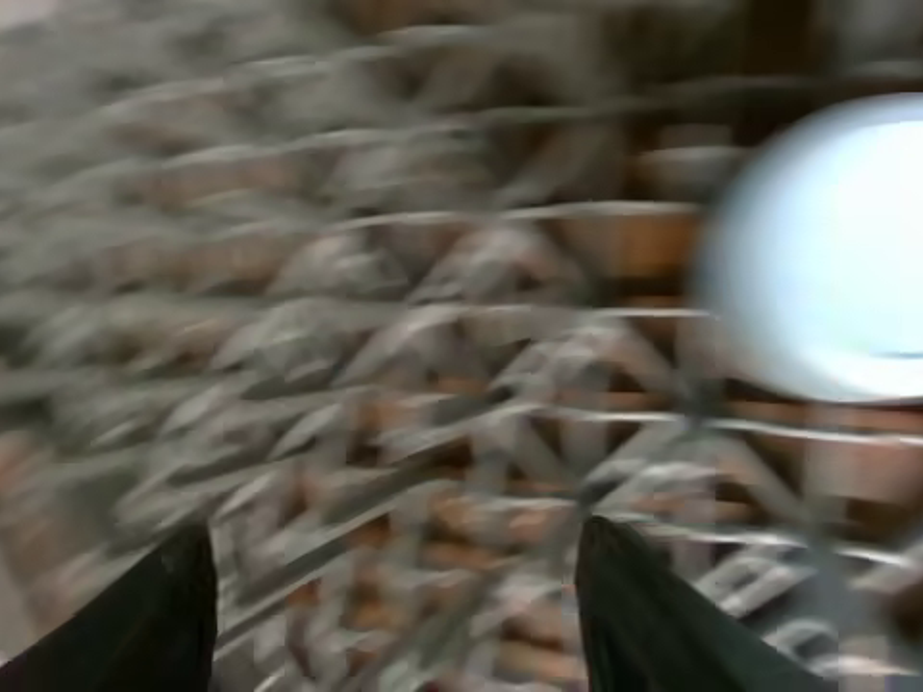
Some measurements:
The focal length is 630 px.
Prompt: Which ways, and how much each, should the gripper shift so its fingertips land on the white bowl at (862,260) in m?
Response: 0.094m to the right, 0.034m up and 0.051m forward.

